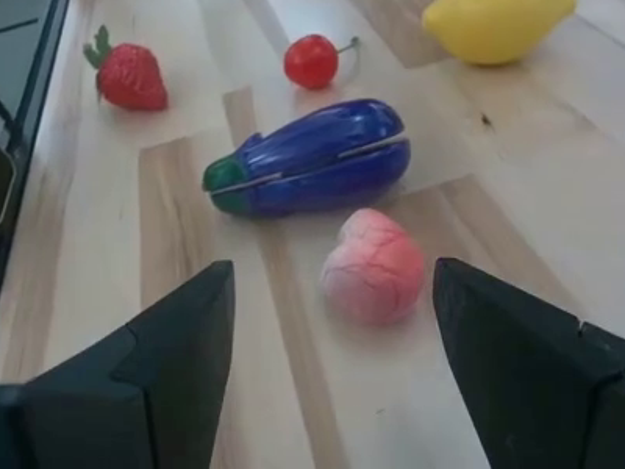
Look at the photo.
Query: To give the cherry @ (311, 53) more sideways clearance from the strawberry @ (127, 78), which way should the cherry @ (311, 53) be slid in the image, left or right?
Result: right
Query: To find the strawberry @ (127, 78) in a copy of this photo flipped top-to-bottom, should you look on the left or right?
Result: left
